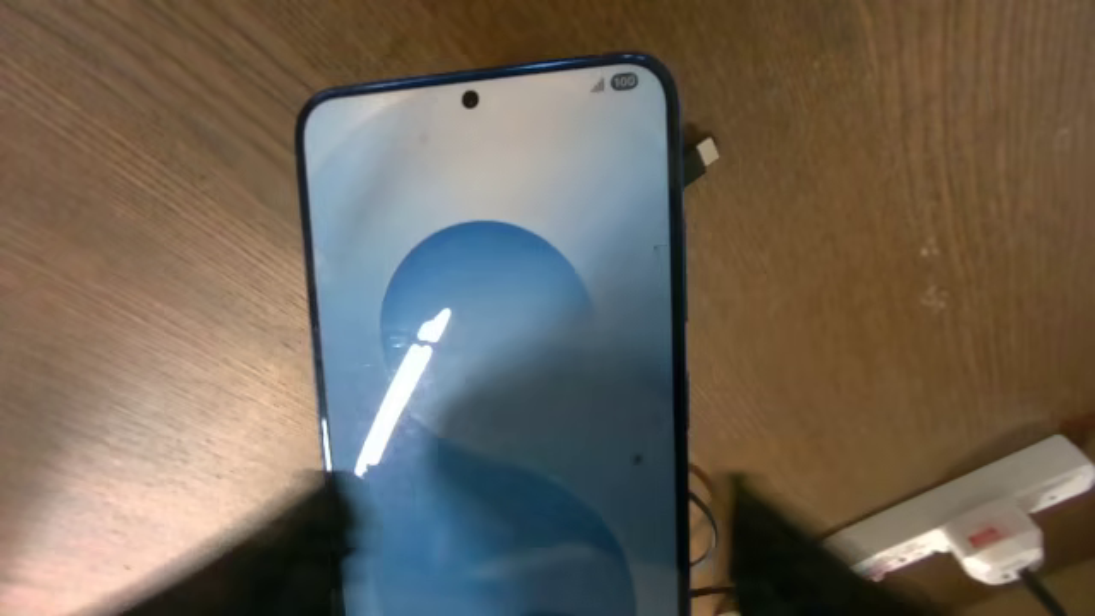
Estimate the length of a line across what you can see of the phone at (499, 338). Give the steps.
Real size ≈ 5.8 cm
Endpoints: (313, 345), (682, 333)
Size in the image = √((682 - 313)² + (345 - 333)²) = 369 px
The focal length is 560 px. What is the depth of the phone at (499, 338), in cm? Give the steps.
Distance = focal length · real size / size in the image = 560 · 5.8 / 369 = 8.8 cm
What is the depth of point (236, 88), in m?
0.142
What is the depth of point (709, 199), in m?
0.194
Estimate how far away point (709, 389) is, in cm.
26.7
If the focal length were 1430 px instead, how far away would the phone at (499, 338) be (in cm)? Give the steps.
Distance = focal length · real size / size in the image = 1430 · 5.8 / 369 = 22.5 cm
